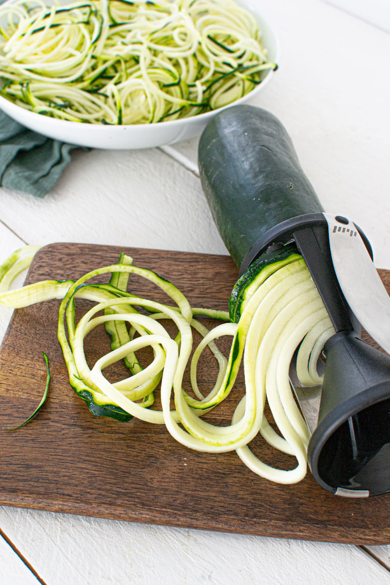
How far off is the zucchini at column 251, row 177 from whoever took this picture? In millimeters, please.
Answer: 433mm
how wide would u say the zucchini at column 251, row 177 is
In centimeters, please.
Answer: 5.8cm
